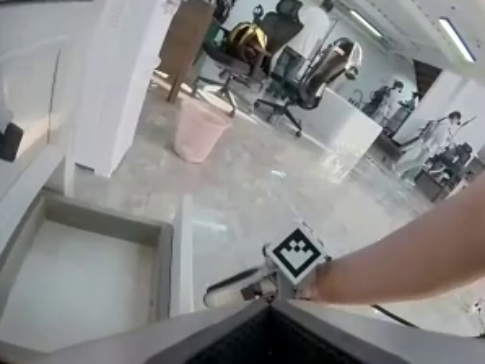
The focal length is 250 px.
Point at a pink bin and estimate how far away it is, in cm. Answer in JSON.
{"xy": [199, 124], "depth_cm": 117.8}
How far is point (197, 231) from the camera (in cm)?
94.7
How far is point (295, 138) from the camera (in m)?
2.694
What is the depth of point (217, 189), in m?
1.234
